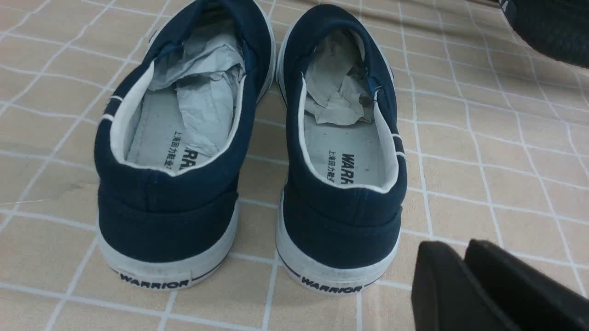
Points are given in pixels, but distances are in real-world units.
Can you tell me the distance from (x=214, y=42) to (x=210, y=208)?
124mm

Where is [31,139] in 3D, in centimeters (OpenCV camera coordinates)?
(-17.9, -2.1, 28.1)

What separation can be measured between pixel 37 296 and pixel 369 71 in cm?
22.6

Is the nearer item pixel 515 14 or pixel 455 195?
pixel 455 195

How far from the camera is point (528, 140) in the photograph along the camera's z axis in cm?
37.7

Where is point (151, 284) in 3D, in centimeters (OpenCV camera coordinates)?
(-7.6, 6.0, 21.7)

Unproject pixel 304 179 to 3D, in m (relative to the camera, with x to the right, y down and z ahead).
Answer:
(0.003, 0.005, 0.199)

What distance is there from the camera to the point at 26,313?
0.21 meters

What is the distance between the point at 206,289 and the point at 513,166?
268 mm

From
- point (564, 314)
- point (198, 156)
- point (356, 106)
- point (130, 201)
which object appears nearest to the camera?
point (564, 314)

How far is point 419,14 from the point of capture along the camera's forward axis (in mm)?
514

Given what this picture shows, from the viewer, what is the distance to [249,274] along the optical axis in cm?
24.1

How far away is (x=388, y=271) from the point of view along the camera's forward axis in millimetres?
259

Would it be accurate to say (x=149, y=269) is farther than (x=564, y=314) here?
Yes

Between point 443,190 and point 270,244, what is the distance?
0.14m

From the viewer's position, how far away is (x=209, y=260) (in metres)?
0.22

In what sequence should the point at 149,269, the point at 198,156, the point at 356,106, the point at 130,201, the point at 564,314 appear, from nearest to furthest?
the point at 564,314 → the point at 130,201 → the point at 149,269 → the point at 198,156 → the point at 356,106

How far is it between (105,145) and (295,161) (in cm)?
8.9

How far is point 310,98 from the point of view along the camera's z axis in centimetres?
30.6

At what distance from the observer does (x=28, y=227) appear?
0.24 metres

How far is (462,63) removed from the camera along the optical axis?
17.77 inches

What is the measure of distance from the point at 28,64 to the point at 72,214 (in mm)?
160

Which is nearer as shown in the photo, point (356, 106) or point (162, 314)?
point (162, 314)
